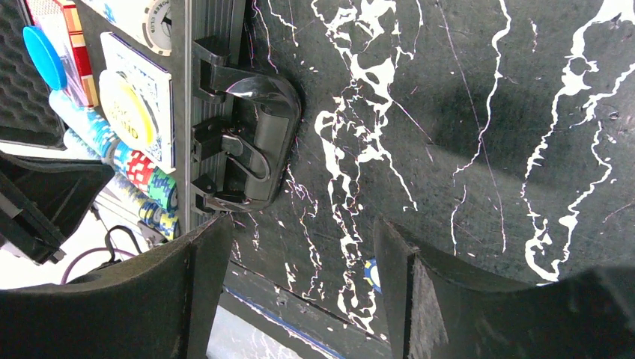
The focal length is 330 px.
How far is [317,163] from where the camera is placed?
0.245 m

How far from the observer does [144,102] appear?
0.744ft

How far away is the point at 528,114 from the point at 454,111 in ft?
0.110

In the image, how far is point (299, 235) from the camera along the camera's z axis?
0.300m

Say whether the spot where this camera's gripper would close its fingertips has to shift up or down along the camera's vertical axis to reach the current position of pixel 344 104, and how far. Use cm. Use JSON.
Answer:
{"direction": "up", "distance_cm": 6.8}

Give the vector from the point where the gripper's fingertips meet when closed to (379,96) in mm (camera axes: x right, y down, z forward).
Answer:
(44, -68, 41)

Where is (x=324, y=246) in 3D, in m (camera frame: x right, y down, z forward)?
(0.006, 0.056, 0.287)

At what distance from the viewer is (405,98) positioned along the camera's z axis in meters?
0.181

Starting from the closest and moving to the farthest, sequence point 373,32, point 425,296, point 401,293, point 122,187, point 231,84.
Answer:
1. point 425,296
2. point 401,293
3. point 373,32
4. point 231,84
5. point 122,187

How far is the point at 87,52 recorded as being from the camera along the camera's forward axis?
0.857 ft

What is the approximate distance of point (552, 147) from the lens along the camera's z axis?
0.151 m

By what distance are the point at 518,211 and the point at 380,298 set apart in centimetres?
14.3

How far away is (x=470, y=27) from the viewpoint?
147mm

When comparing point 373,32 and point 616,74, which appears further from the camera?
point 373,32

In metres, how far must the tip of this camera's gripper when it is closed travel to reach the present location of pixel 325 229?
0.130

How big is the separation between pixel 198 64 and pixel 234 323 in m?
0.449

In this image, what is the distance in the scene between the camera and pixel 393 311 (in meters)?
0.112

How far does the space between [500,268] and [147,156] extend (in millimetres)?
290

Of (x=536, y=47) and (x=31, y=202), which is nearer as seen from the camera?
(x=536, y=47)

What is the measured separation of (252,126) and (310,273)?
0.153 meters

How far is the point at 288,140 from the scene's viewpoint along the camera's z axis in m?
0.235

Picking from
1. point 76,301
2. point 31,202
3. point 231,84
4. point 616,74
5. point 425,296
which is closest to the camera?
point 76,301

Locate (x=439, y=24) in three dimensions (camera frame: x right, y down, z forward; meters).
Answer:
(0.058, -0.076, 0.154)

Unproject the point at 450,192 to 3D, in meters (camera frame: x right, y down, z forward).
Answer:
(0.079, 0.006, 0.192)

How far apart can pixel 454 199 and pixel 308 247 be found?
151mm

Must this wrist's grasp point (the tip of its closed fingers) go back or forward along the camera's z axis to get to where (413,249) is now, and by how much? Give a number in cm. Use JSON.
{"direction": "back", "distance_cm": 5.2}

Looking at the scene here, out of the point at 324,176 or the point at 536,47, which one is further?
the point at 324,176
